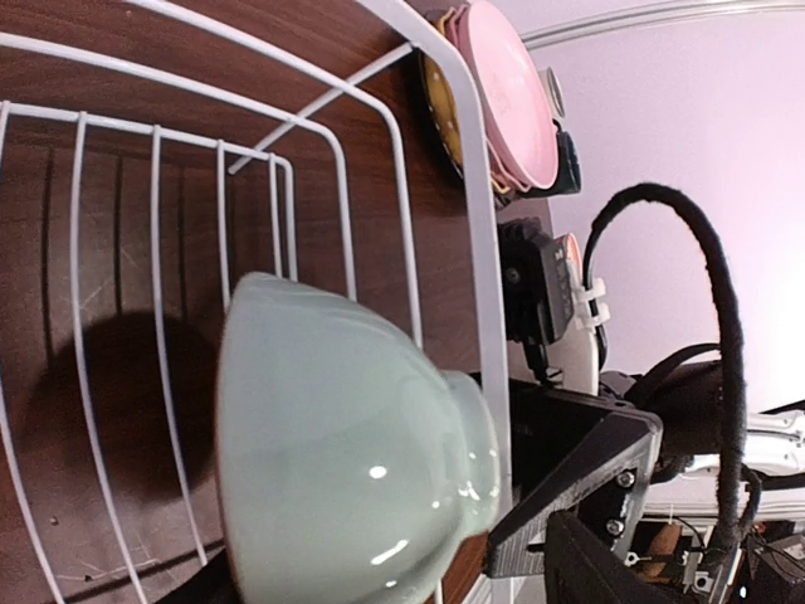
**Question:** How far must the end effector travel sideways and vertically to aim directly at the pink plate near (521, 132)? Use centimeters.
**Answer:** About 11.0 cm right and 9.3 cm up.

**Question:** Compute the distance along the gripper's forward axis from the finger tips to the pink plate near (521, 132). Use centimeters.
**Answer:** About 39.6 cm along the axis.

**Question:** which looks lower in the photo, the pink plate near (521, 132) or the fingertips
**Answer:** The fingertips are lower in the photo.

